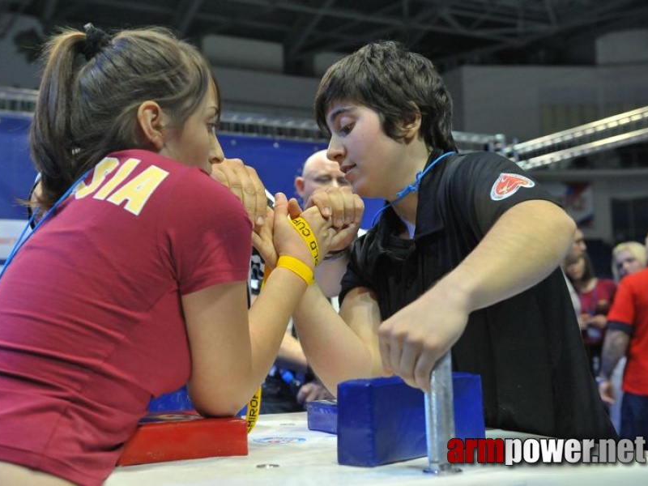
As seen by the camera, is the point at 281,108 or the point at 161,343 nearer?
the point at 161,343

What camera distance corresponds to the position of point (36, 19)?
10.0 m

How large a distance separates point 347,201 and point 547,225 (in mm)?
456

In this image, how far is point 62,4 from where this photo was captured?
1017 centimetres

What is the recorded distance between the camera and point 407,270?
4.66 ft

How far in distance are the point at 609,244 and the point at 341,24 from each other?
21.3ft

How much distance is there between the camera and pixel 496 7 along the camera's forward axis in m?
11.0

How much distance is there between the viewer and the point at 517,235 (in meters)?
1.00

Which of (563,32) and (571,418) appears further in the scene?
(563,32)

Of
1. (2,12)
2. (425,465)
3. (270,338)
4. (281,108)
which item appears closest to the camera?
(425,465)

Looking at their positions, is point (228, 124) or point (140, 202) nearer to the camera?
point (140, 202)

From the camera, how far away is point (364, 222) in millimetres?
3673

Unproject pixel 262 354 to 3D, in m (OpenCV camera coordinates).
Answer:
(-0.08, 0.15, 1.01)

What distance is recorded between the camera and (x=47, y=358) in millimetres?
817

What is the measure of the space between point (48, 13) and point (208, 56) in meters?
2.31

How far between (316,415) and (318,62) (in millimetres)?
11956

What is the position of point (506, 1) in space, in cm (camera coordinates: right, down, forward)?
(262, -347, 1096)

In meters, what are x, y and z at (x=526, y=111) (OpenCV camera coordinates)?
(3.53, -2.30, 13.38)

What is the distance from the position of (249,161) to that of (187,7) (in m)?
7.66

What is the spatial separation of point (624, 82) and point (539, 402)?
13.4 meters

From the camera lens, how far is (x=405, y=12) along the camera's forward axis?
34.8ft

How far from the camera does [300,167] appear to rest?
3.63 metres

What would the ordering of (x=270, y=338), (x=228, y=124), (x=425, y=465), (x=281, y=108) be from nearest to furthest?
(x=425, y=465) < (x=270, y=338) < (x=228, y=124) < (x=281, y=108)
